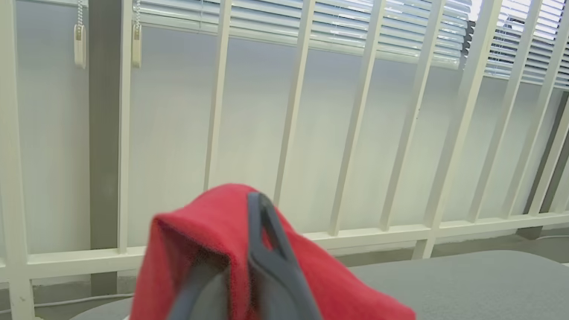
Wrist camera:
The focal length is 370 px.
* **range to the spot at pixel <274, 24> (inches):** 33.1
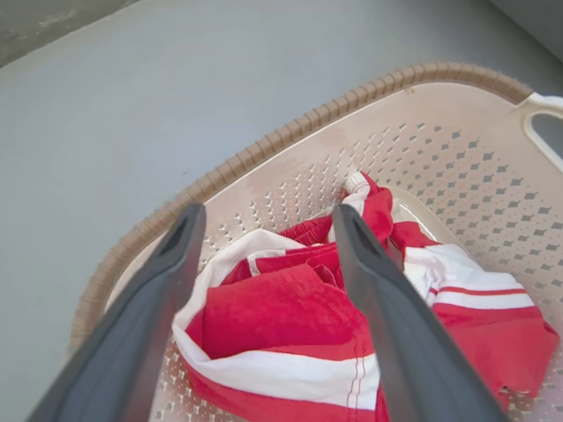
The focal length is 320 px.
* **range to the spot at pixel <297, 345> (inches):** 7.5
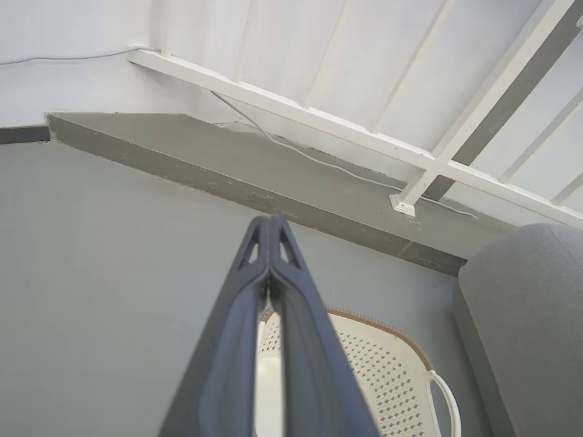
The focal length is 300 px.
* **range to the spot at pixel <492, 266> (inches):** 25.9
